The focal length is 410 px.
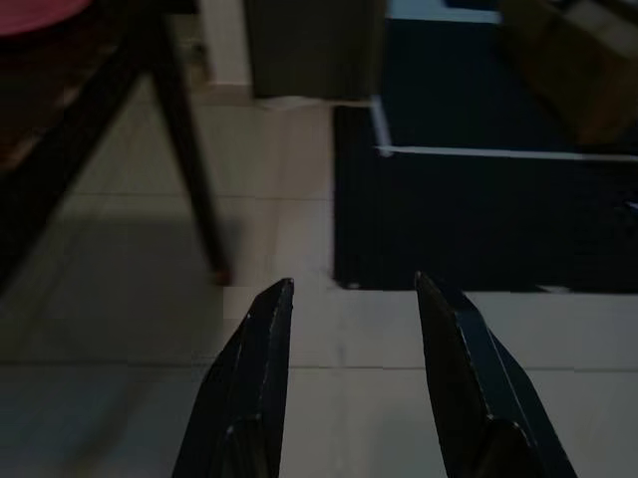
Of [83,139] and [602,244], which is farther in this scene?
[602,244]

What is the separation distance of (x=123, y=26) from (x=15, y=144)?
194 millimetres

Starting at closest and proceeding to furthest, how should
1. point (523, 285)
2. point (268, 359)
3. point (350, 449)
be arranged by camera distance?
1. point (268, 359)
2. point (350, 449)
3. point (523, 285)

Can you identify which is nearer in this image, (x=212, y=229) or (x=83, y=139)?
(x=83, y=139)

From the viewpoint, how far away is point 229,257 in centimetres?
96.7

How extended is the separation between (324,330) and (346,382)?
11.9 centimetres

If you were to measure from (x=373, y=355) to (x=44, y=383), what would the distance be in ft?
2.145

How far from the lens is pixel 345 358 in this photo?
816 millimetres

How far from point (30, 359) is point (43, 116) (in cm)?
73.3

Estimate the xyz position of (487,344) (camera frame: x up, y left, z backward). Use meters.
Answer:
(-0.020, -0.031, -0.076)

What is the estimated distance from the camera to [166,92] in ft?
1.799

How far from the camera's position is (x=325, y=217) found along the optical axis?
1073 millimetres

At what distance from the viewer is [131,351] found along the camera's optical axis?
82.7cm

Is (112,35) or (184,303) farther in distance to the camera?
(184,303)

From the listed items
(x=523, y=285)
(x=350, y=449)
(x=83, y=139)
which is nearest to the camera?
(x=83, y=139)

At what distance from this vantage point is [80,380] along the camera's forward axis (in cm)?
80.2

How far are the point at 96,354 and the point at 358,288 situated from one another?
56.5 centimetres

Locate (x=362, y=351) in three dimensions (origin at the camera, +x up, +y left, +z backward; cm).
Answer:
(-23.2, -7.9, -82.9)

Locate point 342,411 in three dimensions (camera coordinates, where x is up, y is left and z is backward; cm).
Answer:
(-32.2, -3.4, -74.7)

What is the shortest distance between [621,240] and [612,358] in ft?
1.274

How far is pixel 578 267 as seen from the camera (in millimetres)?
1006

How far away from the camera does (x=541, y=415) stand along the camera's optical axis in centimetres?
6.9

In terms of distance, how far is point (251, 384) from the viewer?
7.0 centimetres
